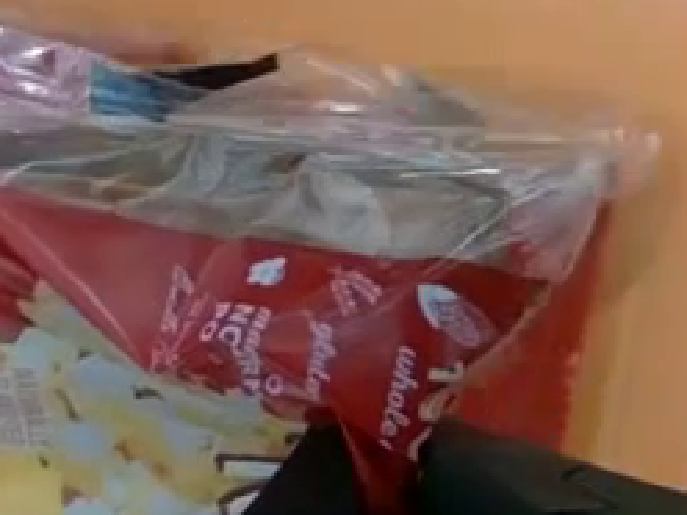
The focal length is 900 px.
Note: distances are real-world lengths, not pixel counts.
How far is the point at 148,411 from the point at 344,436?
3.3 cm

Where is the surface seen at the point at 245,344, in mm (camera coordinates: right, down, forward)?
(-12, 11, 110)

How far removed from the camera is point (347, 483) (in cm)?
8.3

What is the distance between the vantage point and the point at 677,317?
245 millimetres

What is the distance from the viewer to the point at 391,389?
4.13 inches

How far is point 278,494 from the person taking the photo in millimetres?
80

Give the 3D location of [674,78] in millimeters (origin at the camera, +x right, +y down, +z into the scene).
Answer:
(91, -49, 254)

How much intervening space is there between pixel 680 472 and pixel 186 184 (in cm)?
17.5

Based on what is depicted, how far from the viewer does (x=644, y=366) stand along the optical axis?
0.244 m

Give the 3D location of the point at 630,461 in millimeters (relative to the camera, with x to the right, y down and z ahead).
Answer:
(76, 54, 240)

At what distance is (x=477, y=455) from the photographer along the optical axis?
0.085m

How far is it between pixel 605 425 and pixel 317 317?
15.7cm

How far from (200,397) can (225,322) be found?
1.1 centimetres

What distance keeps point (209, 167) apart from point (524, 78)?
0.521ft

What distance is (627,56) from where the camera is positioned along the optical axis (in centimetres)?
25.6

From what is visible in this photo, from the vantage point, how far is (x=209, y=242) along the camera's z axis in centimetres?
11.5

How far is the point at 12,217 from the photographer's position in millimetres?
117
